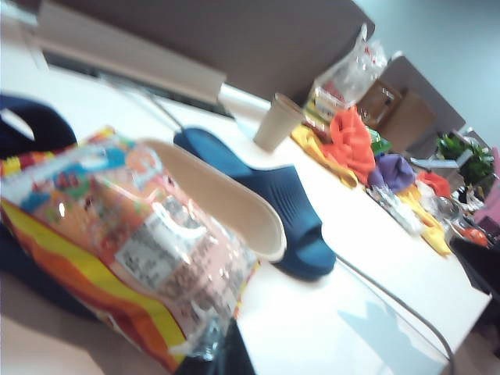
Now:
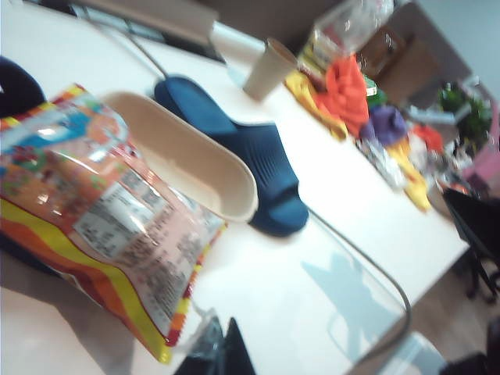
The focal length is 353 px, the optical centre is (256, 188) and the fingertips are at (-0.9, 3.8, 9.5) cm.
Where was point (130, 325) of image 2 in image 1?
[172, 366]
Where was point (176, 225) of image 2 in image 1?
[218, 253]
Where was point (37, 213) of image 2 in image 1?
[79, 242]
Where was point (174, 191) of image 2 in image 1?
[212, 220]
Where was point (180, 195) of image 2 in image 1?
[218, 224]
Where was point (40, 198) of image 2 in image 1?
[82, 227]
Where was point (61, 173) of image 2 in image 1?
[104, 200]
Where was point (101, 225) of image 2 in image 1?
[145, 253]
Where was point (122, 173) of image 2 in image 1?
[163, 200]
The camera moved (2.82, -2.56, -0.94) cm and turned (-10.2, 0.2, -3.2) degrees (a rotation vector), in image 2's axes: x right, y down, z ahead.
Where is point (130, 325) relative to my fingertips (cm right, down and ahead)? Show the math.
Match in image 1: (172, 366)
Lens distortion: small
Without the rotation = (172, 366) rotated by (10.2, -0.2, 3.2) degrees = (169, 289)
Parallax in x = 169 − 130 = 39 px
Pixels from centre = 169 − 256 = -87 px
Depth = (focal length × move right − pixels from centre × move ahead) / parallax = (353 × 2.82 − (-87) × (-0.94)) / 39 = (995.46 − 81.78) / 39 = 913.68 / 39 = 23.4 cm
Right of the camera = (x − centre x) × depth / focal length = (130 − 256) × 23.4 / 353 = -8.4 cm
Down from the camera = (y − centre y) × depth / focal length = (325 − 188) × 23.4 / 353 = 9.1 cm
From the fingertips = (right, down, depth) − fingertips = (-8.4, 9.1, 23.4) − (-0.9, 3.8, 9.5) = (-7.5, 5.3, 13.9) cm
Would the fingertips close on that exact spot? no
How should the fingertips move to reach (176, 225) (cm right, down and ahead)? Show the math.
Match in image 1: (218, 253)
Lens distortion: small
Without the rotation = (218, 253) rotated by (10.2, -0.2, 3.2) degrees = (216, 187)
Parallax in x = 216 − 176 = 40 px
Pixels from centre = 216 − 256 = -40 px
Depth = (focal length × move right − pixels from centre × move ahead) / parallax = (353 × 2.82 − (-40) × (-0.94)) / 40 = (995.46 − 37.6) / 40 = 957.86 / 40 = 23.9 cm
Right of the camera = (x − centre x) × depth / focal length = (176 − 256) × 23.9 / 353 = -5.4 cm
Down from the camera = (y − centre y) × depth / focal length = (225 − 188) × 23.9 / 353 = 2.5 cm
From the fingertips = (right, down, depth) − fingertips = (-5.4, 2.5, 23.9) − (-0.9, 3.8, 9.5) = (-4.5, -1.3, 14.4) cm
Would the fingertips close on that exact spot? no
